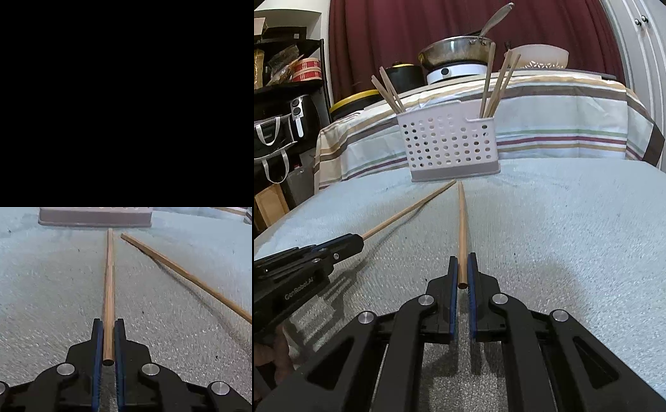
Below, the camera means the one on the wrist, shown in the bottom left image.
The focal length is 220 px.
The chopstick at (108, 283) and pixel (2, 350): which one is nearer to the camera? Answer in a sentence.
Comparing the chopstick at (108, 283) and pixel (2, 350), the smaller distance from the camera belongs to pixel (2, 350).
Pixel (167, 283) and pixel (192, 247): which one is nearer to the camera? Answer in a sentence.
Comparing pixel (167, 283) and pixel (192, 247), the smaller distance from the camera belongs to pixel (167, 283).
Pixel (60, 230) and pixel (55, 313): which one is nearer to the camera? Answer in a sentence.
Comparing pixel (60, 230) and pixel (55, 313), the smaller distance from the camera belongs to pixel (55, 313).
